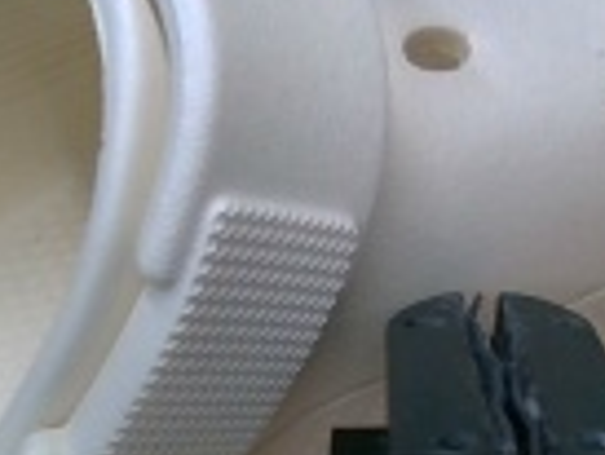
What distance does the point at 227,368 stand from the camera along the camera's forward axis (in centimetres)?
9.2

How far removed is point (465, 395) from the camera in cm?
8.4

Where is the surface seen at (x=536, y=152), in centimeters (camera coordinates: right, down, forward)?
(2.6, -0.8, 10.7)

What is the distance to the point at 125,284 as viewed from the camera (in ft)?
0.29

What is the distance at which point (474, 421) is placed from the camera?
79mm

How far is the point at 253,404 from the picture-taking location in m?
0.10

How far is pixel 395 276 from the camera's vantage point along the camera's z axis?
106mm

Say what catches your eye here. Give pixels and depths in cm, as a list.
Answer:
- clog (134, 240): 8.8 cm

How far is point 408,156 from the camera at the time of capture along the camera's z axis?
0.332ft

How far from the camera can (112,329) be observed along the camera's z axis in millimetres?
89
